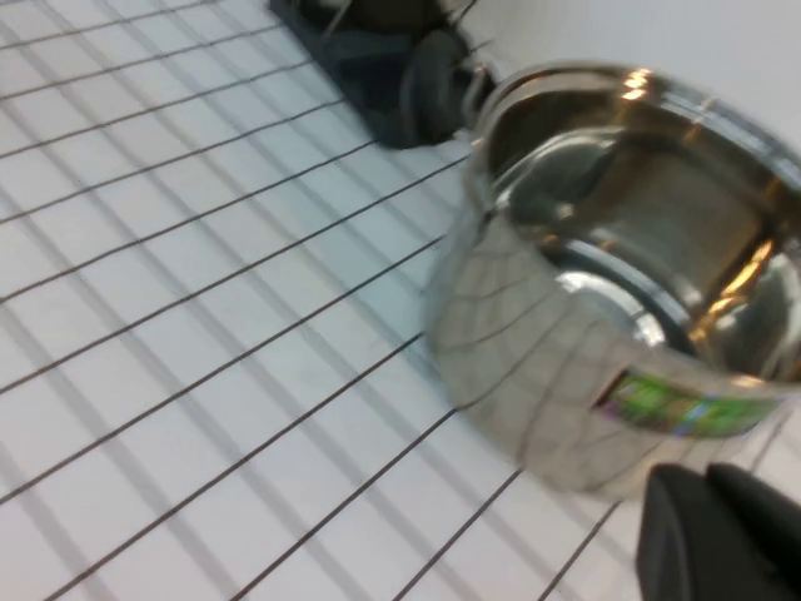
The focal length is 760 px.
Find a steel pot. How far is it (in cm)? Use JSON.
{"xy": [613, 331], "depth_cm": 31.4}
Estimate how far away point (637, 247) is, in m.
0.501
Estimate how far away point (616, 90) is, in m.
0.436
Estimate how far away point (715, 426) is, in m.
0.352
